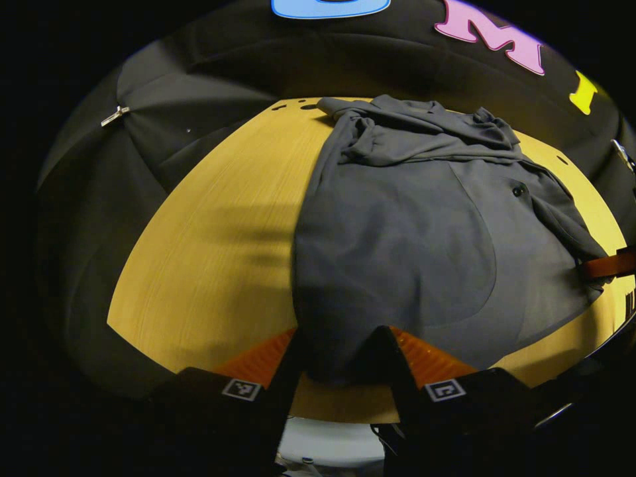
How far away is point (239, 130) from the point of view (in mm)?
402

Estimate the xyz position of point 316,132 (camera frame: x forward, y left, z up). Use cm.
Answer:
(33.3, 0.9, 21.3)

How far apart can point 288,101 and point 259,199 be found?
1.748ft

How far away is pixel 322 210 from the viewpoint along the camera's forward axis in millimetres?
195

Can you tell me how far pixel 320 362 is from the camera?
0.115 m

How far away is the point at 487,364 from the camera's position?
0.089 metres

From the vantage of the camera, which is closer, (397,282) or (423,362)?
(423,362)

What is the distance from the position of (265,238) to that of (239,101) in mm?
616

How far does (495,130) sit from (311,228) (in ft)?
1.216

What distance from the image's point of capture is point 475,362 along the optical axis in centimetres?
9.4

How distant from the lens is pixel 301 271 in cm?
15.9

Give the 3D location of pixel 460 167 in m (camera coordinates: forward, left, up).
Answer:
(0.223, -0.187, 0.111)

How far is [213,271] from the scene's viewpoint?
0.174m

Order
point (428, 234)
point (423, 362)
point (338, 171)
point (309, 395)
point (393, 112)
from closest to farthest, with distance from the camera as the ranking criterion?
point (423, 362) → point (309, 395) → point (428, 234) → point (338, 171) → point (393, 112)

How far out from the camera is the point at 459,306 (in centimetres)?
12.5

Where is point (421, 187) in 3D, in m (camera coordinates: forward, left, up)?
(0.206, -0.112, 0.065)

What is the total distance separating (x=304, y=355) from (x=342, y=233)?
0.374ft

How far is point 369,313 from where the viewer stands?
0.132 metres

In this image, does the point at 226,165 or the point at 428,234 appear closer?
the point at 428,234

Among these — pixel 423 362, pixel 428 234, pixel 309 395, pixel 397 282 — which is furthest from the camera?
pixel 428 234

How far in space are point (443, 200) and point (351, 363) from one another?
0.638 ft

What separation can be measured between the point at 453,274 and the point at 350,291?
0.282ft

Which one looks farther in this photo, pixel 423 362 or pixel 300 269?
pixel 300 269
